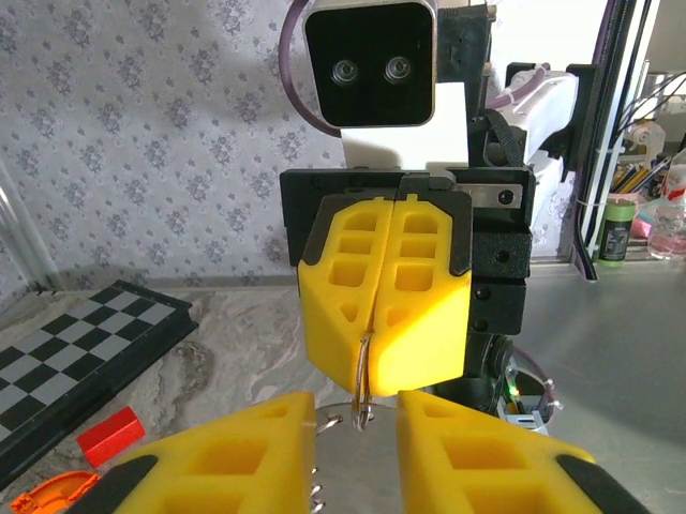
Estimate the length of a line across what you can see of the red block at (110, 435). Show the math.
Real size ≈ 3.9 cm
Edges: (102, 422), (120, 451)
Size in pixels = sqrt((120 - 102)^2 + (451 - 422)^2) = 34 px
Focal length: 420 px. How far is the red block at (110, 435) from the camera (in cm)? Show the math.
Distance = focal length * real size / size in pixels = 420 * 3.9 / 34 = 48.2 cm
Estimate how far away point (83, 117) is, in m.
0.68
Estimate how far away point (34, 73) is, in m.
0.65
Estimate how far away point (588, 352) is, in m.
0.56
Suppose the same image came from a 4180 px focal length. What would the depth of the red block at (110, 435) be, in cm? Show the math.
Distance = focal length * real size / size in pixels = 4180 * 3.9 / 34 = 479.5 cm
